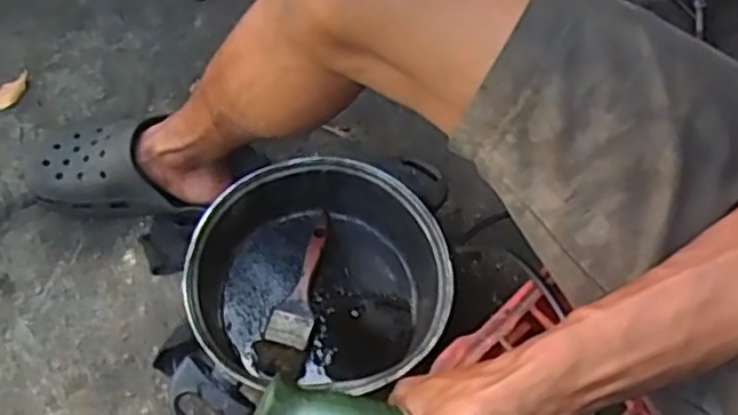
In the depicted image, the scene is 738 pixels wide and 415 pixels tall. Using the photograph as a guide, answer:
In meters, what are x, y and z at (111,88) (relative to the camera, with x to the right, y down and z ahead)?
(-0.323, -0.149, 0.893)

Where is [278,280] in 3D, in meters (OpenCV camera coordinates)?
(-0.097, 0.078, 0.783)

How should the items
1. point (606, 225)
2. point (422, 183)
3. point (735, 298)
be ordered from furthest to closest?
point (422, 183), point (606, 225), point (735, 298)

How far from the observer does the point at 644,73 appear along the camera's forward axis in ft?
1.299

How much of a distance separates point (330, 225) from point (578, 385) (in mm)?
428

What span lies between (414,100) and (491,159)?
5.9 centimetres

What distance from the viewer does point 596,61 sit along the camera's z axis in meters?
0.395

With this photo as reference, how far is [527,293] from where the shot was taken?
544 mm

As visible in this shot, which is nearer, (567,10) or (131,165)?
(567,10)

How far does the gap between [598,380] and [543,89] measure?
0.156 m

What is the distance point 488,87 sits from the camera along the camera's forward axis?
0.408 m

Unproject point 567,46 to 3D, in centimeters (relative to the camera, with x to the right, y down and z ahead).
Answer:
(10.3, -8.5, 39.4)

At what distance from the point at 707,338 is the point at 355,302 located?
43.3 centimetres

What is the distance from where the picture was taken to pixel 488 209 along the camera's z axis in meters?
0.832

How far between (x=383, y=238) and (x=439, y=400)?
0.398m

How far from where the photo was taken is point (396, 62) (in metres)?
0.422

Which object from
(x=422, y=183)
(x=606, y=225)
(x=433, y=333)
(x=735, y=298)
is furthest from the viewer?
(x=422, y=183)

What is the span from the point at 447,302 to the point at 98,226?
414 millimetres

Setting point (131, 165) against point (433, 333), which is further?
point (131, 165)

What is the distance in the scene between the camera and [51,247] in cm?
82.7

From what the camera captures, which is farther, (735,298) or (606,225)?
(606,225)

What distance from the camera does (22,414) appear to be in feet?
2.443

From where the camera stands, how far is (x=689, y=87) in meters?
0.396
